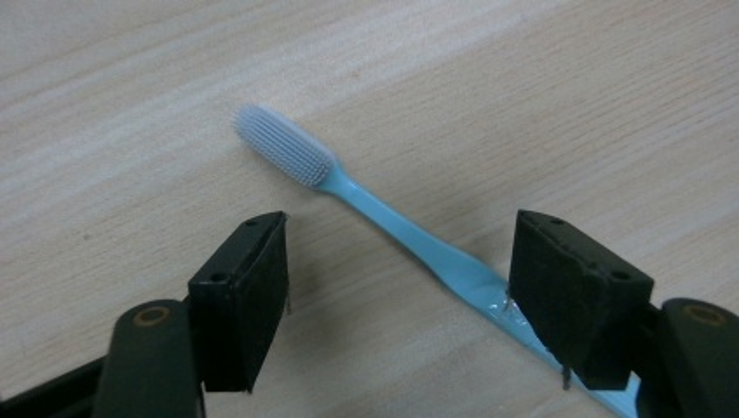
### I want to know how far the toothbrush at (410, 230) is from the camera. I need it in cm. A rough figure will do. Digits only.
11

### Distance, the spot at pixel (412, 251) to the spot at pixel (112, 96)? I need it in cm. A rough figure will do. Digits only.
9

### For this image, determine the depth of the spot at pixel (248, 229). I need it in cm. A rough figure will do. Digits only.
8

### With the spot at pixel (584, 286) as zero, what's the depth of the spot at pixel (112, 96)? I need it in cm. A rough figure will do. Digits only.
3

### Give me the depth of the spot at pixel (412, 251). I need it in cm. A rough figure will do. Digits only.
11

### What's the range from the camera to the spot at pixel (413, 255)? I need it in cm. A rough figure will do. Digits only.
11

### What's the z-distance of the spot at pixel (647, 86) from the camera? I need it in cm. A rough figure will do. Digits only.
11

